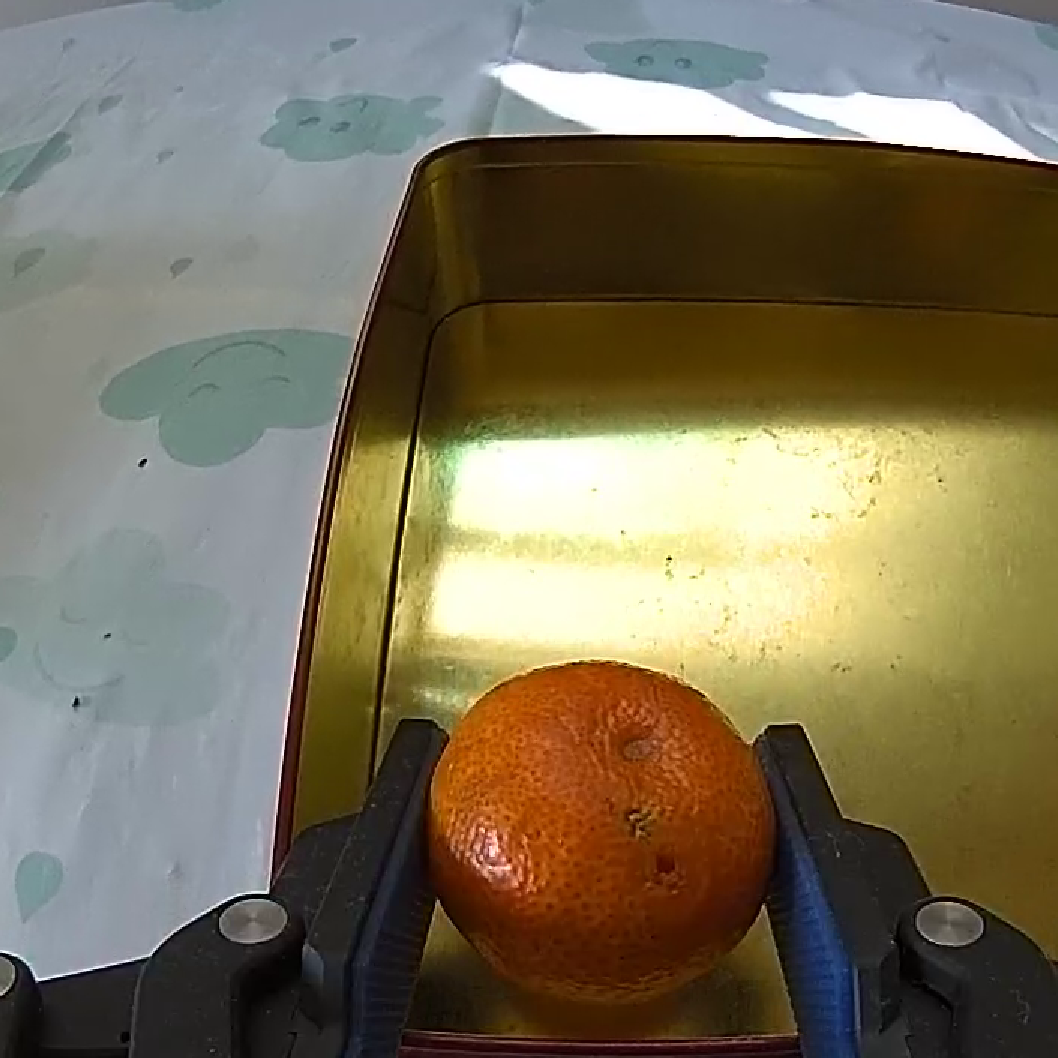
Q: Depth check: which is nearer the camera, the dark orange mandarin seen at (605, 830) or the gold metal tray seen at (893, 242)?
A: the dark orange mandarin
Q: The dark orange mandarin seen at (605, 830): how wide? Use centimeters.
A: around 3.8 cm
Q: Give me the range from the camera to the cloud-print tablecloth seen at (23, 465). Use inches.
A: around 7.8 in
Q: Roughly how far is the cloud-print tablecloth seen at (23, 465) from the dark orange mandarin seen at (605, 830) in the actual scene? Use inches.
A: around 7.3 in
